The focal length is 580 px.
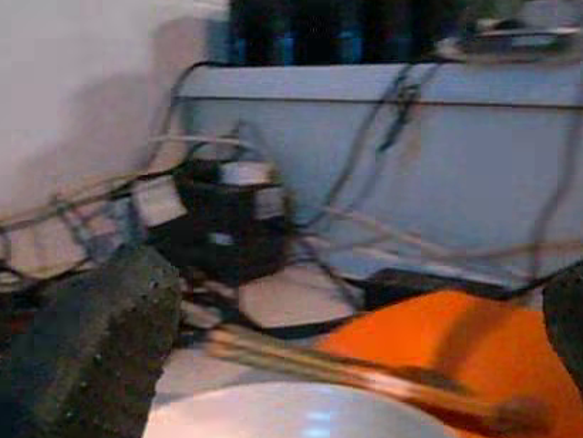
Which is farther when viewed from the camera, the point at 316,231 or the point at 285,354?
the point at 316,231

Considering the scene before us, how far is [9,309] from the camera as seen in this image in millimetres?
505

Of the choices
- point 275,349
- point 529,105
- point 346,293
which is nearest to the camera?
point 275,349

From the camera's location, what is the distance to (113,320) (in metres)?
0.07

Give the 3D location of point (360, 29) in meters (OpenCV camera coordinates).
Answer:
(0.081, -0.222, 0.668)

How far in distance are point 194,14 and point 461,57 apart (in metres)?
0.46

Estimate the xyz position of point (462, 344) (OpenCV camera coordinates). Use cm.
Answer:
(12.7, 9.3, 41.4)

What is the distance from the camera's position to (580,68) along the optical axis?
444mm

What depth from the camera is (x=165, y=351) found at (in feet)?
0.30

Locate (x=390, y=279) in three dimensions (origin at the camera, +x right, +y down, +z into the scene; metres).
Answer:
(0.098, 0.060, 0.561)

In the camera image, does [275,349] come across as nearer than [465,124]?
Yes

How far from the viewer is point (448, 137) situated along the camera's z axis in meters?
0.54

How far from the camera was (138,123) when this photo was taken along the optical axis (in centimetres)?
76.7

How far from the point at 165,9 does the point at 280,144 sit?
25.2 cm

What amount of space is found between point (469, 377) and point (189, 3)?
637 millimetres

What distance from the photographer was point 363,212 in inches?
24.56

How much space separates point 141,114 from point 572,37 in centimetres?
53.9

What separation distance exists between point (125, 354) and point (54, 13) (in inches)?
27.42

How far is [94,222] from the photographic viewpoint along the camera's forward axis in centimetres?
72.3

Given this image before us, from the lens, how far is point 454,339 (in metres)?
0.42

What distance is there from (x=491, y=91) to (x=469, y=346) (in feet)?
0.75

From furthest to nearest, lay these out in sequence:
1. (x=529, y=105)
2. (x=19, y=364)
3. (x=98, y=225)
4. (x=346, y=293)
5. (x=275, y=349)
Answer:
(x=98, y=225) → (x=346, y=293) → (x=529, y=105) → (x=275, y=349) → (x=19, y=364)
